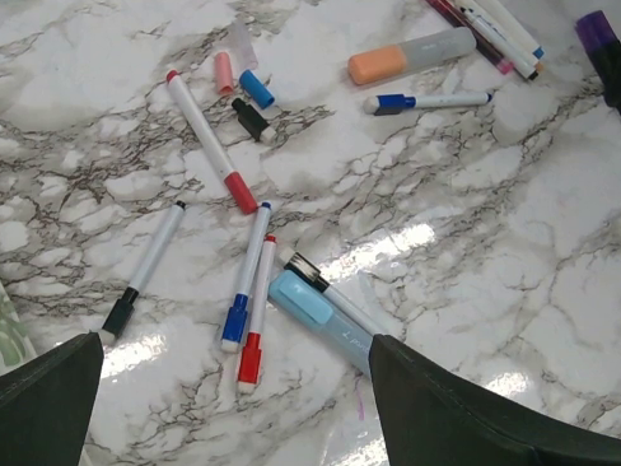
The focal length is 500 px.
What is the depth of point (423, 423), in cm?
10.5
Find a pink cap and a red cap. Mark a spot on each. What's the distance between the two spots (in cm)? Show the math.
Pink cap: pixel (223, 73), depth ≈ 37.9 cm
Red cap: pixel (234, 182), depth ≈ 36.0 cm
Difference in the image plane ≈ 8.8 cm
Depth difference = 37.9 - 36.0 = 1.9 cm
Total distance = √(difference in the image plane² + depth difference²) = √(8.8² + 1.9²) = 9.0 cm
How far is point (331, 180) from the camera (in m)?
0.38
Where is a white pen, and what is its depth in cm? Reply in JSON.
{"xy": [378, 105], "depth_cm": 38.8}
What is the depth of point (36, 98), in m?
0.36
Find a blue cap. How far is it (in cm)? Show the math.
Position in the image: (248, 80)
Edge pixels: (242, 74), (270, 104)
Size in pixels = √((270 - 242)² + (104 - 74)²) = 41 px
True size ≈ 3.2 cm
Distance = focal length · true size / size in pixels = 500 · 3.2 / 41 = 39.0 cm
